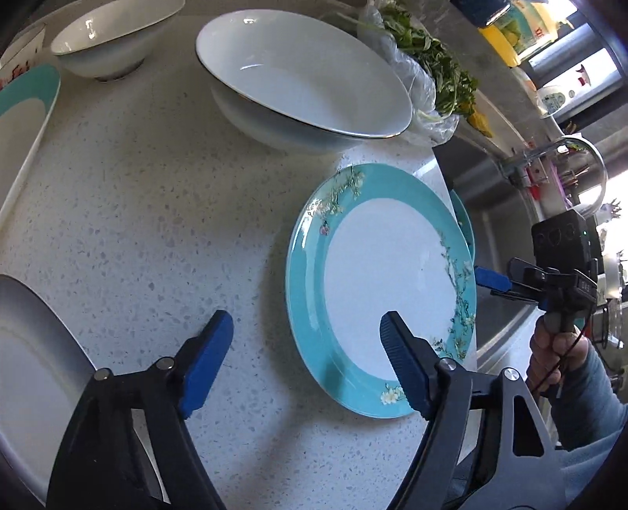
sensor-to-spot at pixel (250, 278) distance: 5.1 in
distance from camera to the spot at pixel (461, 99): 9.0 in
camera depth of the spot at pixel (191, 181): 4.9 in
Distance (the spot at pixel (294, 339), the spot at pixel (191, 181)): 4.2 in
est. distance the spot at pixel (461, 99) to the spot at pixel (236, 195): 12.6 in
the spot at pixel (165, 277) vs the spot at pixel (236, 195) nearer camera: the spot at pixel (165, 277)
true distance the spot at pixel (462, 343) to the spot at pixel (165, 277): 9.6 in
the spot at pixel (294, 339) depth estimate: 4.7 in
